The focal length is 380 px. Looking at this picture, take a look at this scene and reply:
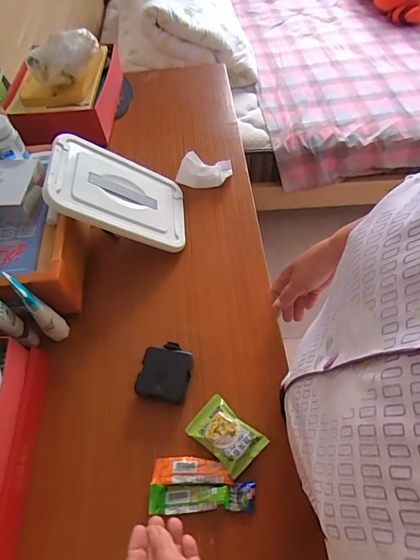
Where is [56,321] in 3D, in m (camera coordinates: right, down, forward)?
(-0.230, 0.061, 0.573)

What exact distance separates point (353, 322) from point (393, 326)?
0.156ft

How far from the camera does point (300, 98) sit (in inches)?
57.27

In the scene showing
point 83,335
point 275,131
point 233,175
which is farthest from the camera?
point 275,131

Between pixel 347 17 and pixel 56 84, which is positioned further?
pixel 347 17

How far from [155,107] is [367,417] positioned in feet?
2.988

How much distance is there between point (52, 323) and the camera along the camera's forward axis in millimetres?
570

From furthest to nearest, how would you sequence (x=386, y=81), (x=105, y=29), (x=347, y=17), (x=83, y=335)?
1. (x=105, y=29)
2. (x=347, y=17)
3. (x=386, y=81)
4. (x=83, y=335)

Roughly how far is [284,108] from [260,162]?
0.257 m

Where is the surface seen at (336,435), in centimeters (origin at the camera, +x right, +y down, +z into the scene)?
(8.3, 10.2, 24.9)

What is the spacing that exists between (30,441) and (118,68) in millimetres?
954

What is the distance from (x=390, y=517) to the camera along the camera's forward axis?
0.650 ft

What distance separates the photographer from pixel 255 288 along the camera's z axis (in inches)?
26.40

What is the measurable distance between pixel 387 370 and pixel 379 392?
14 mm

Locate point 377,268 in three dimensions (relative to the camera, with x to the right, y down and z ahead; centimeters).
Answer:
(11.6, -0.8, 25.7)

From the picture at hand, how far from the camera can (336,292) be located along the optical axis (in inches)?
12.81

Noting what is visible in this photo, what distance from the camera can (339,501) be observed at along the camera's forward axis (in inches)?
8.93

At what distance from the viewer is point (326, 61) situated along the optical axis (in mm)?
1621

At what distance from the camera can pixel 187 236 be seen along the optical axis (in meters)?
0.710

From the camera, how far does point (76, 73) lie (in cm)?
82.7

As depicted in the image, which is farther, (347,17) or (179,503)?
(347,17)

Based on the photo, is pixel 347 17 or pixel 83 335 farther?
pixel 347 17

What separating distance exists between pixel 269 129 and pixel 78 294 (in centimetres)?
100.8
